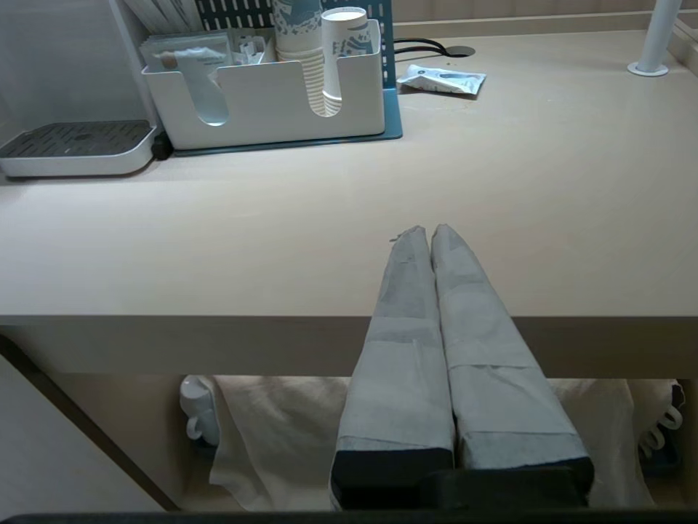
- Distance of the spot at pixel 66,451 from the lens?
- 65.1 cm.
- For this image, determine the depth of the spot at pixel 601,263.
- 40.8 cm.
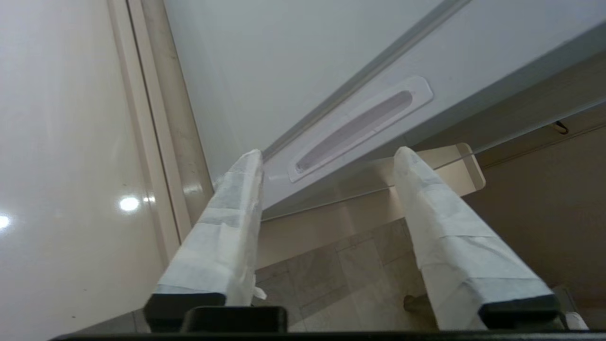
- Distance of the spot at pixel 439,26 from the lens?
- 16.2 cm.
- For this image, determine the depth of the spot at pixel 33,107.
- 33.6 cm.
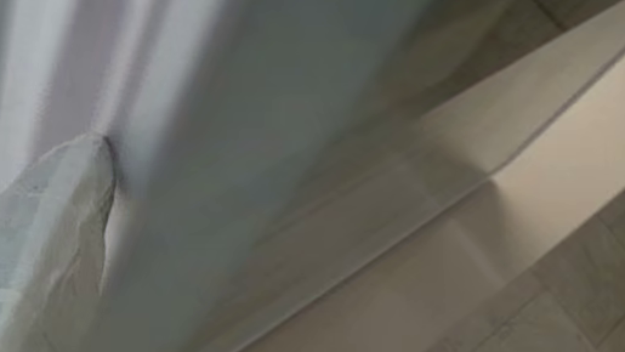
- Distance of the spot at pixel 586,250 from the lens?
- 194.2 cm.
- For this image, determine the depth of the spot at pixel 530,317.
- 176.2 cm.
